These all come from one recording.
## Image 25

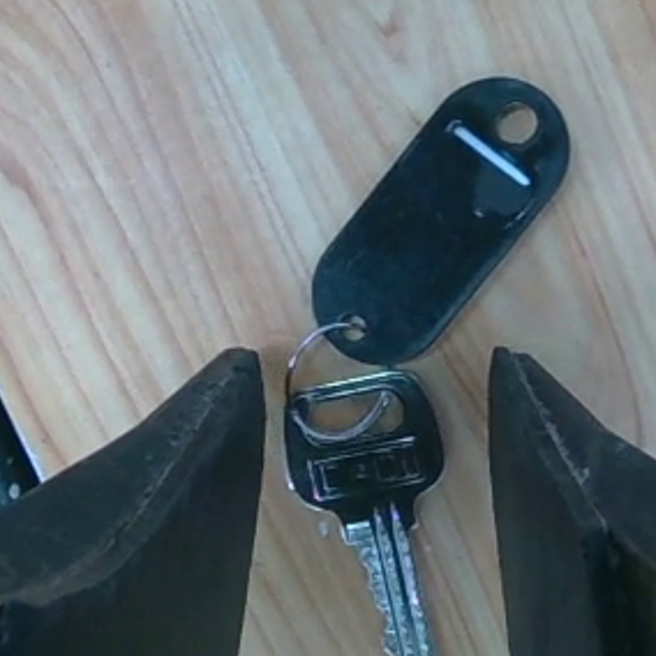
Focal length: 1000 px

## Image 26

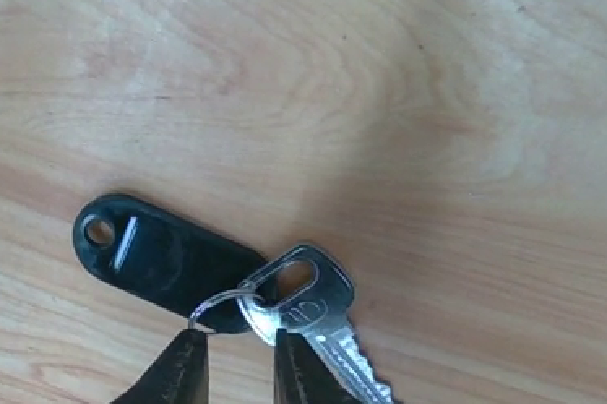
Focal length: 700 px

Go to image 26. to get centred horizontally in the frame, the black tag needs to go right.
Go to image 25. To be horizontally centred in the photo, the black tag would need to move left.
